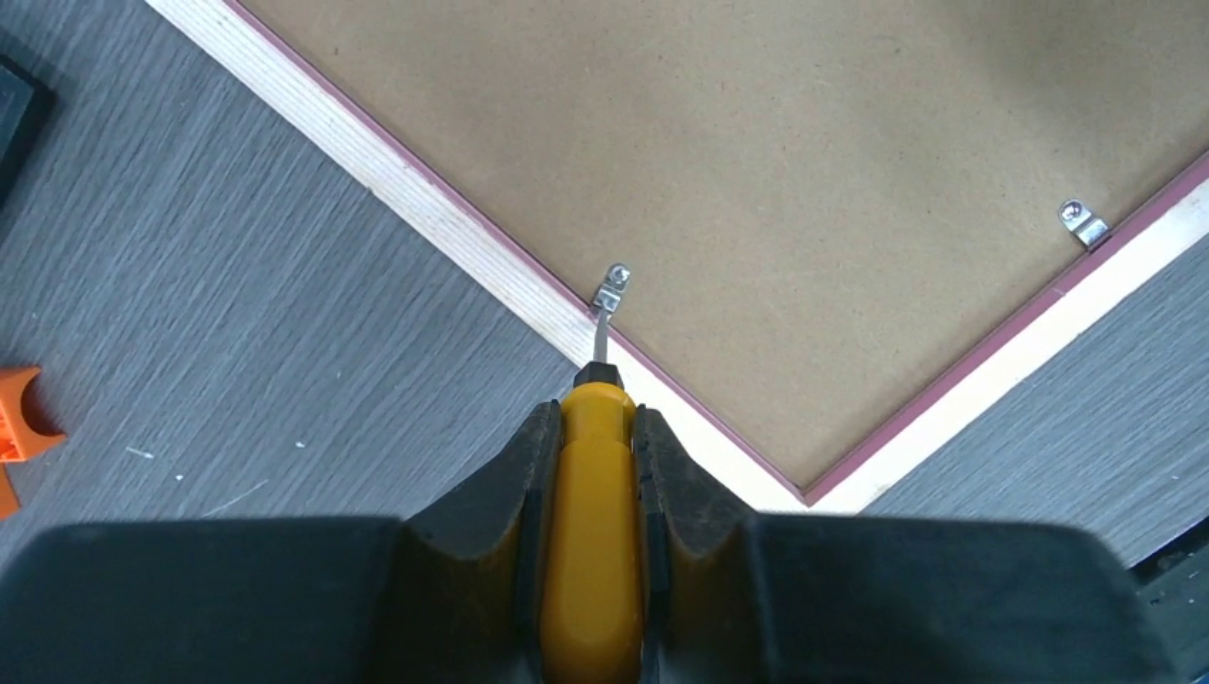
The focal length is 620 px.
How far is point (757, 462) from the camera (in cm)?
22.3
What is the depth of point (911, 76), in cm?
18.4
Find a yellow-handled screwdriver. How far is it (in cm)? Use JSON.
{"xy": [589, 626], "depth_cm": 7.9}
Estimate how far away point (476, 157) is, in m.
0.199
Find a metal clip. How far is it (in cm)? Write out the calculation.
Position in the image: (1085, 224)
Opposite edges: (1063, 203), (1101, 242)
Size in the image = √((1101 - 1063)² + (242 - 203)²) = 54 px
Real size ≈ 1.8 cm
Depth = focal length · real size / size in the image = 620 · 1.8 / 54 = 20.7 cm
